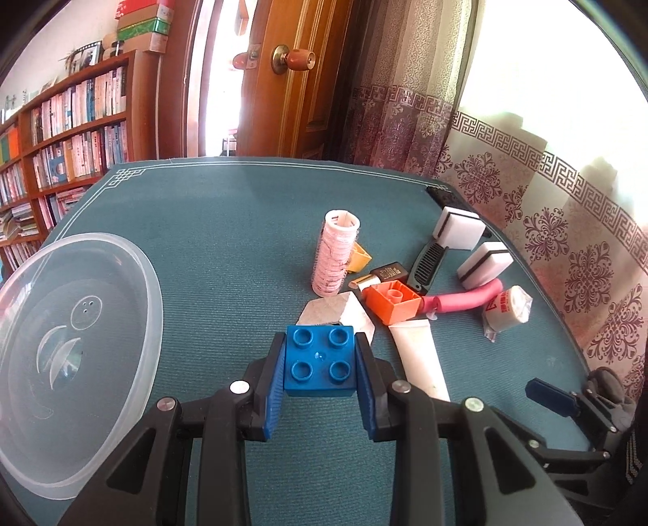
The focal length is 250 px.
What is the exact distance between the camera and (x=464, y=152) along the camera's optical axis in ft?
1.553

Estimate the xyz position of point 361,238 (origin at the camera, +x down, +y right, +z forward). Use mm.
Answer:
(-43, 47, 274)

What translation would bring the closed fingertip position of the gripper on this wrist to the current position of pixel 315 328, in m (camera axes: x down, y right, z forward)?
(-0.011, -0.001, -0.018)

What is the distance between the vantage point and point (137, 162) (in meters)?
0.364

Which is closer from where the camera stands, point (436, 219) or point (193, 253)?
point (193, 253)

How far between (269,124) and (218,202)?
0.294m

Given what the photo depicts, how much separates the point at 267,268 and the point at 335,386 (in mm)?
139

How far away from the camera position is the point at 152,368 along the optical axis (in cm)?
10.2

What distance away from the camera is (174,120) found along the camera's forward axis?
0.797m

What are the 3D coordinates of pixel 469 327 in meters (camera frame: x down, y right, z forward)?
(0.049, 0.144, 0.205)

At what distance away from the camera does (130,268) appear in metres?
0.147

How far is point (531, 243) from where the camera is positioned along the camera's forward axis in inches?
13.00

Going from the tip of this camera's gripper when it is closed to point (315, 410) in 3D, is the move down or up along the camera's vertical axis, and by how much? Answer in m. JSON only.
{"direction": "down", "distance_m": 0.045}

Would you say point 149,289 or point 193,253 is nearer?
point 149,289

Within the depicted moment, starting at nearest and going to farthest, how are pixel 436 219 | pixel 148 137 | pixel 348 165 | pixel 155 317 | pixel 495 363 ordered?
1. pixel 155 317
2. pixel 495 363
3. pixel 436 219
4. pixel 348 165
5. pixel 148 137

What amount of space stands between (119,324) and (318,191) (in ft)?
0.992

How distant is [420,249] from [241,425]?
0.272 m

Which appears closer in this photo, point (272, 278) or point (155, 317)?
point (155, 317)

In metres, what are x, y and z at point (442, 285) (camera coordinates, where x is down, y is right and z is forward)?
(0.010, 0.129, 0.240)

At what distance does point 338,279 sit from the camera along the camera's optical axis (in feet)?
0.621

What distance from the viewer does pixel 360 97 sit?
638mm

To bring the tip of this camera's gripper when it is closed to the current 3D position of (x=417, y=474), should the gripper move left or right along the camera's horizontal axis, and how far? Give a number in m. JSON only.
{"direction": "right", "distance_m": 0.023}

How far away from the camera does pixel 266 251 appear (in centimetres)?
23.1

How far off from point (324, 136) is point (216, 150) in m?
2.205

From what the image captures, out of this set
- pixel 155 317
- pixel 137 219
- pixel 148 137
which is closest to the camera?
pixel 155 317

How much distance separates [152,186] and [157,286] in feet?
0.855

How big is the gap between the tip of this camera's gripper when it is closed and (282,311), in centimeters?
6.1
